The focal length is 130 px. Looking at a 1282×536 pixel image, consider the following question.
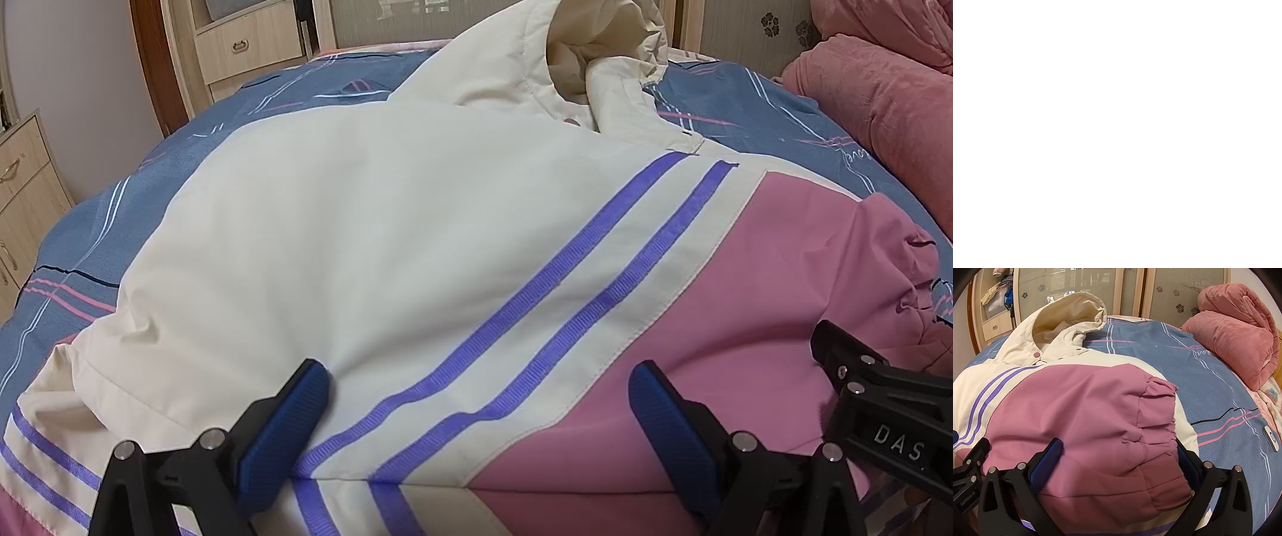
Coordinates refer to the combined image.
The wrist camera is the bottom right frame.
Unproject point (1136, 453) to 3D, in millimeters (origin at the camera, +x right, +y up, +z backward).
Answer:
(14, -35, -84)

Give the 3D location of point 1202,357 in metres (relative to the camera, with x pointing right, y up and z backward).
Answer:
(0.312, 0.163, -0.362)

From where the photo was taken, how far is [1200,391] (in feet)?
0.745

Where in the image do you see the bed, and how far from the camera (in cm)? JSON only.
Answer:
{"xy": [1220, 396], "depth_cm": 21.8}

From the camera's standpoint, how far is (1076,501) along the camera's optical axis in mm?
66

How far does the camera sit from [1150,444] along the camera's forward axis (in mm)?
88

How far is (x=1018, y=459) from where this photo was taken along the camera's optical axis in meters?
0.087

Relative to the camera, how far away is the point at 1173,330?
536 mm

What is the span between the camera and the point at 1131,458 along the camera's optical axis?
83 mm

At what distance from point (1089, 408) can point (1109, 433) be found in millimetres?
23

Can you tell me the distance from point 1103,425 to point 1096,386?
2.9cm

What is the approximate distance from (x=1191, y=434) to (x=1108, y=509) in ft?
0.311

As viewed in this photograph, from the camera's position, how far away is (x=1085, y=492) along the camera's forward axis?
70 mm

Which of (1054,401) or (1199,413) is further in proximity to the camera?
(1199,413)

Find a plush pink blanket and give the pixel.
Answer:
[1239, 336]

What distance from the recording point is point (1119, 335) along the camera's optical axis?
16.86 inches

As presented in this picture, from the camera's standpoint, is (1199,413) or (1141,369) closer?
(1141,369)

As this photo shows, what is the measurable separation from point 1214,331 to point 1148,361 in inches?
18.83

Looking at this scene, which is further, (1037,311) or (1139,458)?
(1037,311)

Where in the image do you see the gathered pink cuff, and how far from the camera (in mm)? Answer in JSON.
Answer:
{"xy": [1156, 416], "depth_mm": 87}
